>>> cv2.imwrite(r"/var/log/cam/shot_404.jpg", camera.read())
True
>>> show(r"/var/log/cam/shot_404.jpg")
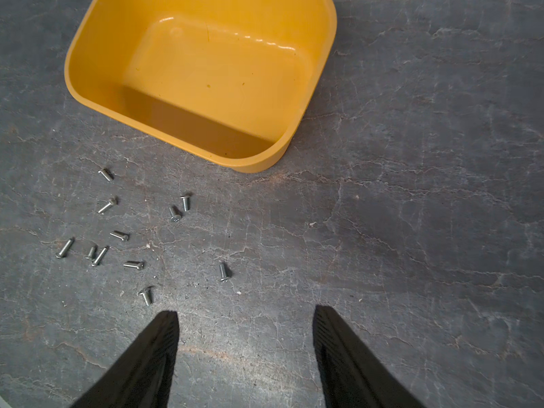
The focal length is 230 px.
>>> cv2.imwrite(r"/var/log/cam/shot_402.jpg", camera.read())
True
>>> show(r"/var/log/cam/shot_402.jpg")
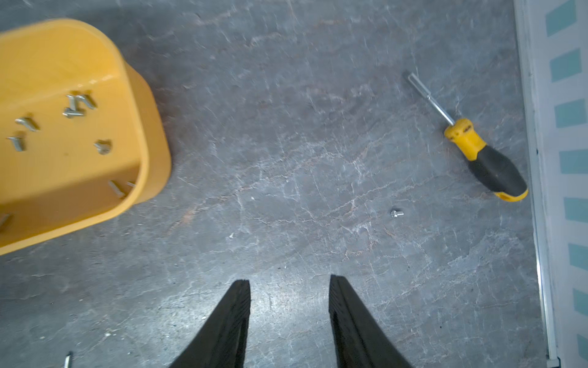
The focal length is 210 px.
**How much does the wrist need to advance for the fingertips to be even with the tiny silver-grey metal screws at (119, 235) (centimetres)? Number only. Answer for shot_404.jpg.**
14.7

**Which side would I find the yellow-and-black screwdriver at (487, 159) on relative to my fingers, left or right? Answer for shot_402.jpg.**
right

